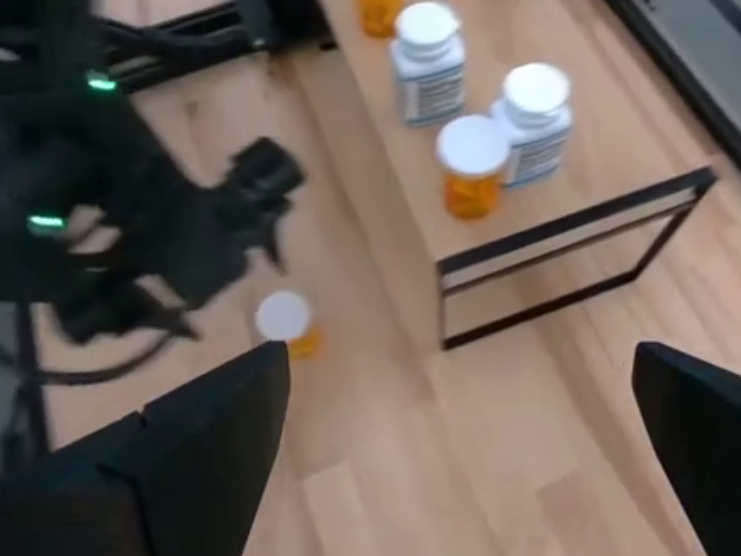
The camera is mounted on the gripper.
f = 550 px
the white bottle at (x=426, y=46) physical width: 2 in
depth order the round white cap at (x=282, y=316) vs the white bottle at (x=426, y=46) - farther: The round white cap
true length of the white bottle at (x=426, y=46): 3 in
distance between the white bottle at (x=426, y=46) and the round white cap at (x=282, y=316): 10 in
